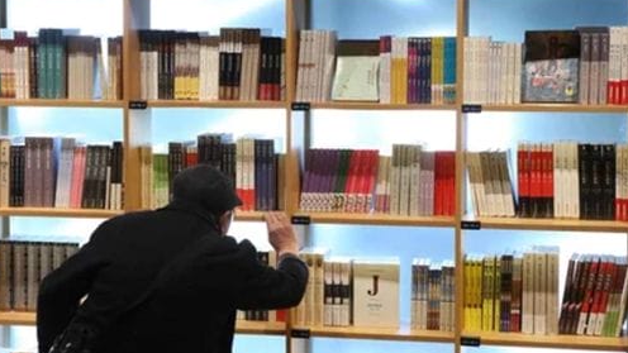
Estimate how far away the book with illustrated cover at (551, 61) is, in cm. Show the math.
Edges: (551, 29), (551, 103)
Actual size ≈ 28.1 cm
Size in the image = 103 − 29 = 74 px
Focal length ≈ 1320 px
Distance = focal length × actual size ÷ size in the image = 1320 × 28.1 ÷ 74 = 501.2 cm
